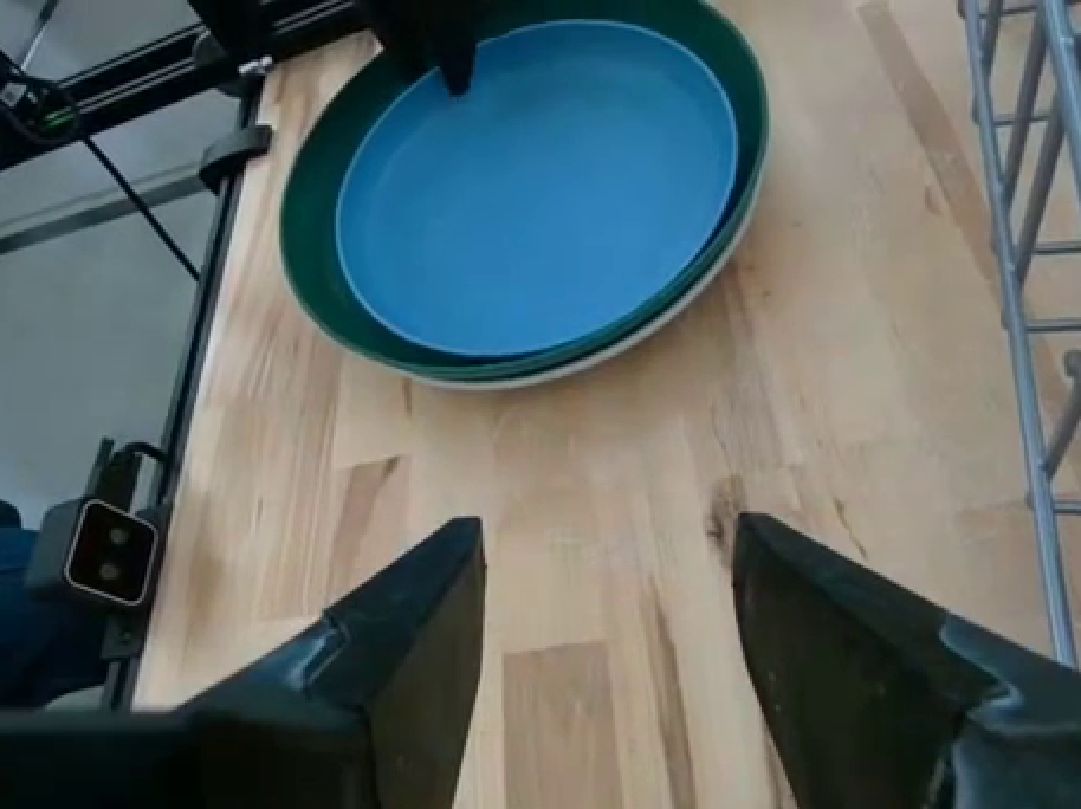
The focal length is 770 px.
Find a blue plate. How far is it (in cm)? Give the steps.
Location: (533, 199)
Opposite edges: (355, 295), (717, 84)
Apparent size = √((717 - 355)² + (295 - 84)²) = 419 px
True size ≈ 21.0 cm
Depth = focal length · true size / apparent size = 770 · 21.0 / 419 = 38.6 cm
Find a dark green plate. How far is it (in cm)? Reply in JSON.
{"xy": [348, 320], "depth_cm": 37.8}
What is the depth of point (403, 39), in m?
0.409
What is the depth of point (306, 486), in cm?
38.4
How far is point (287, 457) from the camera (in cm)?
39.7
